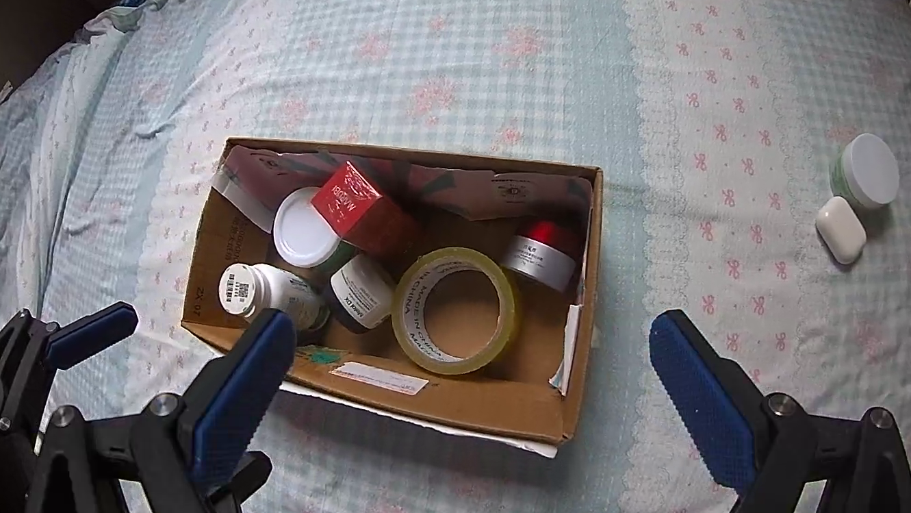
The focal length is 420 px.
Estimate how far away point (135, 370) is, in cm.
38.6
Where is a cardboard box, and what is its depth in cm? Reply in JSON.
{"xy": [374, 401], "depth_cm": 23.2}
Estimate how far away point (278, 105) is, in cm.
45.5
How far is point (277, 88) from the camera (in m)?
0.465
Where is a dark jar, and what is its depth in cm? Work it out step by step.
Location: (360, 292)
Edges: (336, 271), (384, 319)
Apparent size = sqrt((384 - 336)**2 + (319 - 271)**2) = 68 px
Real size ~ 5.3 cm
Depth = focal length * real size / apparent size = 420 * 5.3 / 68 = 32.7 cm
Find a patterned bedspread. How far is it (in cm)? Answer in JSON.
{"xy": [538, 34], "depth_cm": 40.4}
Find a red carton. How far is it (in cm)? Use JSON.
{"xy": [363, 209], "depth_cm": 27.1}
